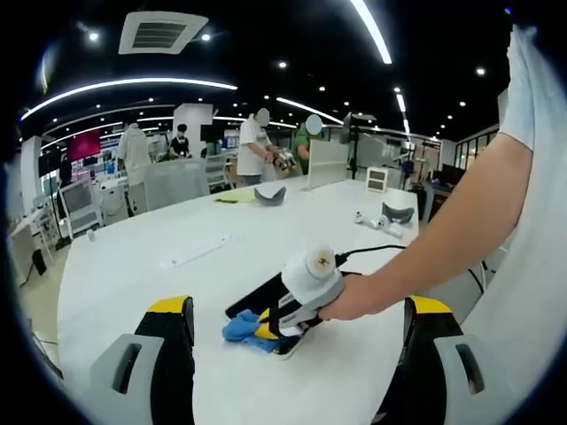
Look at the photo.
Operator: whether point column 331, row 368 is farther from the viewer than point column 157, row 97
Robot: No
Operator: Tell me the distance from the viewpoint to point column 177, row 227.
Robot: 0.682m
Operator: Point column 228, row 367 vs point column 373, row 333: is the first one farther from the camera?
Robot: No
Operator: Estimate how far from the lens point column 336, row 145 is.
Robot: 1.564m
